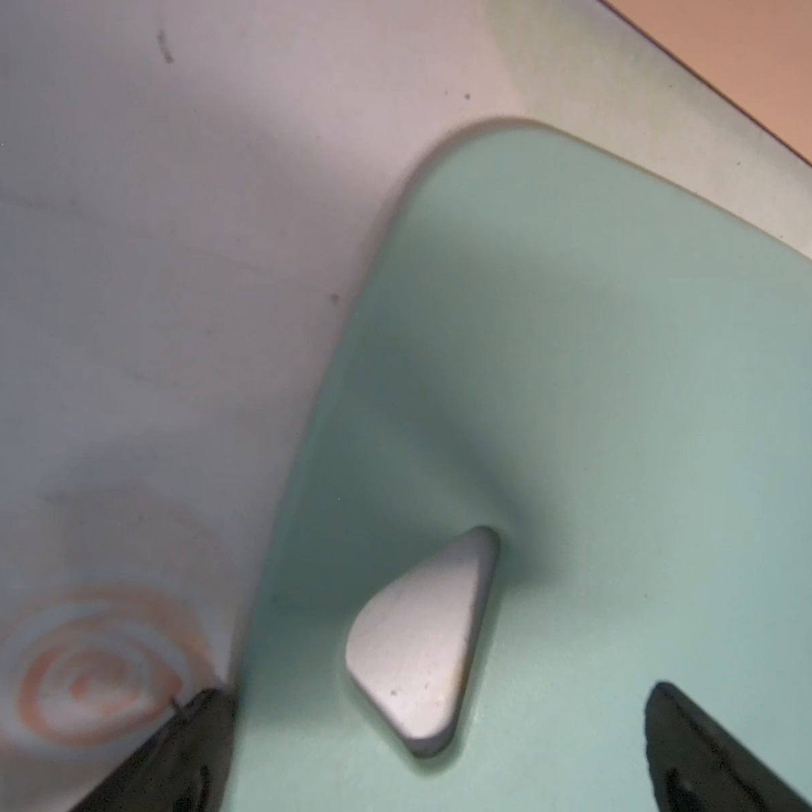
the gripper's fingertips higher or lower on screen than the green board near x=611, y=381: lower
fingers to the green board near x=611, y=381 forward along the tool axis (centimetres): 4.7
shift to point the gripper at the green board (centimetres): 4.4 right and 4.2 up
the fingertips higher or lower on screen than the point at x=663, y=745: higher
